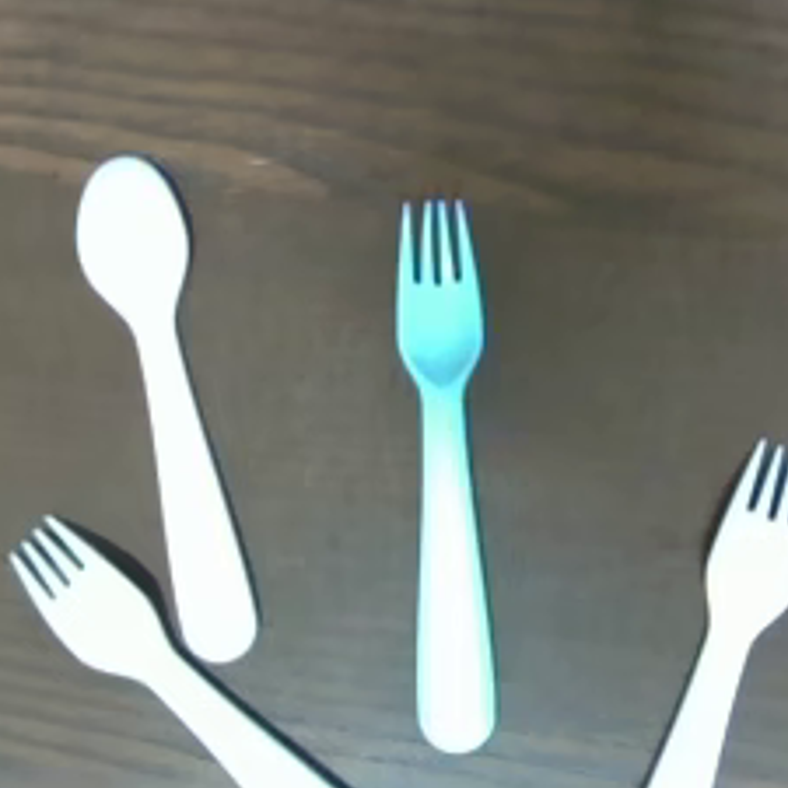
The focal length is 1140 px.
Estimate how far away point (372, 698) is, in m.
0.333
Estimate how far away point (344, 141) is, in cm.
35.7
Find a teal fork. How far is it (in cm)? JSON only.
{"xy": [436, 316], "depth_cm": 34.1}
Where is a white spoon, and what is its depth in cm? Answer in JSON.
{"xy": [131, 236], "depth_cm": 35.4}
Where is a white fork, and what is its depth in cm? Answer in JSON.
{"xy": [754, 565], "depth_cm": 32.5}
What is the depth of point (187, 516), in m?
0.342
